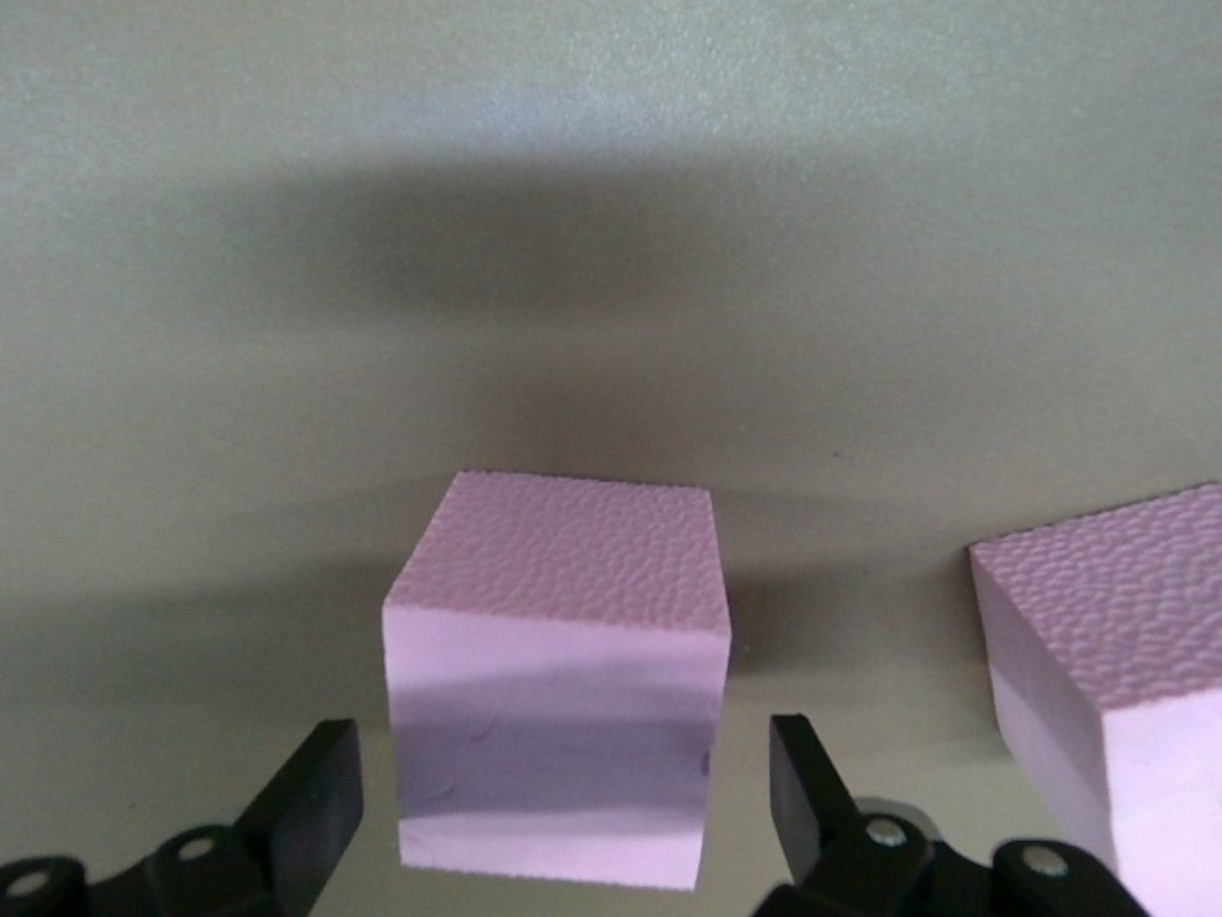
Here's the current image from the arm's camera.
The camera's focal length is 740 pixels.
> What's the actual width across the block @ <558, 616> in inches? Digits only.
2.3
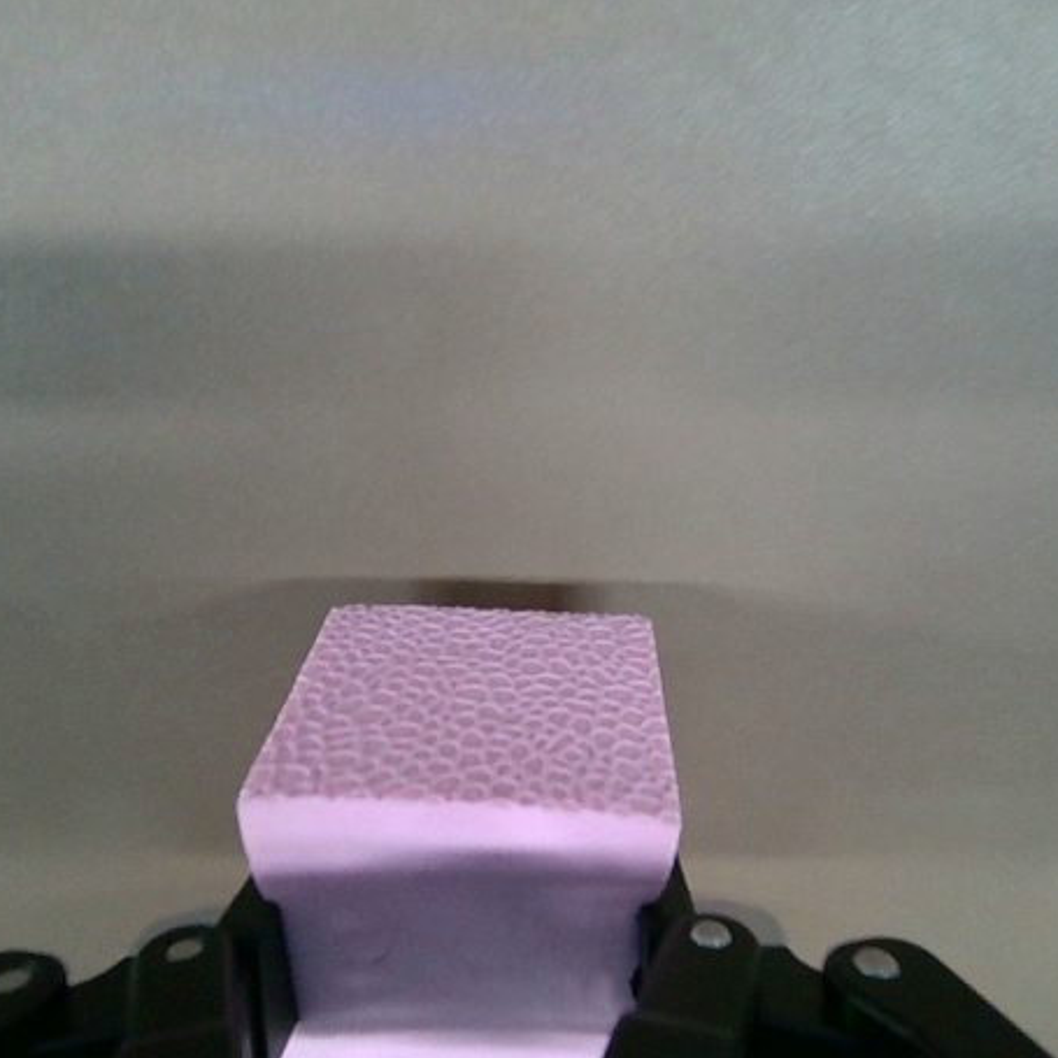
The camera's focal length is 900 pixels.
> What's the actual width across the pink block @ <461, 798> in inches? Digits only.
2.3
